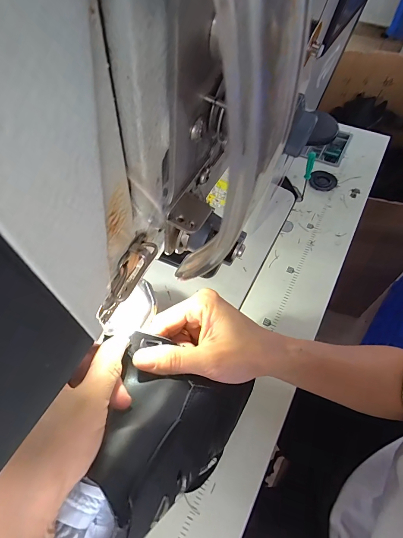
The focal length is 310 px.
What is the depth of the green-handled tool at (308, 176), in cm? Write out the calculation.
Edge pixels: (313, 151), (301, 201)
True size parallel to the image plane ≈ 8.8 cm
Size in pixels = √((313 - 301)² + (201 - 151)²) = 51 px
Distance from the camera = focal length × true size / size in pixels = 310 × 8.8 / 51 = 53.5 cm
